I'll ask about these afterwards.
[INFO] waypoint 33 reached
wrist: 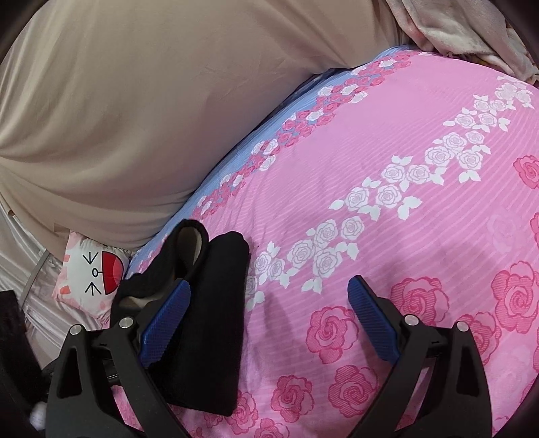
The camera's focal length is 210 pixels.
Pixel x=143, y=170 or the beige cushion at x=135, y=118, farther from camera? Pixel x=143, y=170
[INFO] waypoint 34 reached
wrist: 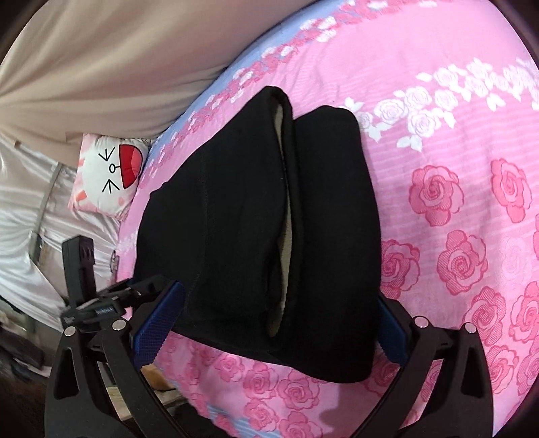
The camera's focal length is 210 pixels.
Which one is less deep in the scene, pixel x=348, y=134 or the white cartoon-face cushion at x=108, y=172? Pixel x=348, y=134
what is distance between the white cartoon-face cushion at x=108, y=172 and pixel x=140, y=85 Roughly 43.3 cm
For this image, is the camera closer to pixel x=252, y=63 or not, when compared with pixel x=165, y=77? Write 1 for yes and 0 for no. 1
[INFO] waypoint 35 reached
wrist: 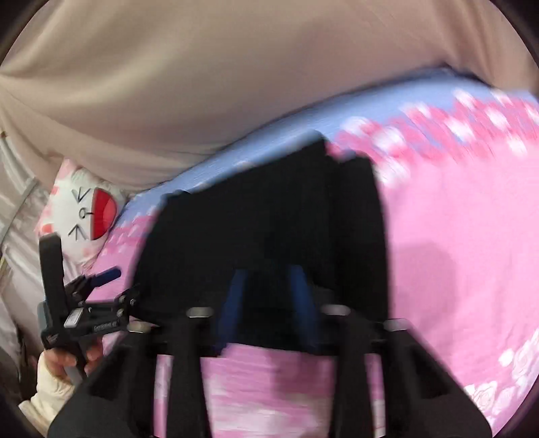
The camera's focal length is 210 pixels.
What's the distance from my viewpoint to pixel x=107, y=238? Roughly 61.7 cm
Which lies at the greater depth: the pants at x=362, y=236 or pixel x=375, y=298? The pants at x=362, y=236
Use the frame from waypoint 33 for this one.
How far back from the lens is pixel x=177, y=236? Roughly 19.4 cm
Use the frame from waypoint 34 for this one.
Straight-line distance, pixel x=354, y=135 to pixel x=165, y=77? Roughly 51.9 cm
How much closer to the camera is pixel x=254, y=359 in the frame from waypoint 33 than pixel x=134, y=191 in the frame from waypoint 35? 35.6 cm
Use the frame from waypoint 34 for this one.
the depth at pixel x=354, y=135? Roughly 11.9 cm
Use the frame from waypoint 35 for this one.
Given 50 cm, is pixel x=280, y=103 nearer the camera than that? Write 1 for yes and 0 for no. 1
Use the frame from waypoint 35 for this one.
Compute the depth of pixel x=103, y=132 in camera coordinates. Roughly 30.3 cm
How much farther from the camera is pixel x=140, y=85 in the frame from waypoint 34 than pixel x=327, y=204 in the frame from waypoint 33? 18.1 cm
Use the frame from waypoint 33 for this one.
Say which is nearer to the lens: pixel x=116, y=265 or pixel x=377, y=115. Pixel x=377, y=115
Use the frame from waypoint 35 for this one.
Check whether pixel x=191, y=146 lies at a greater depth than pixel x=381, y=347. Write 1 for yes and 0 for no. 1
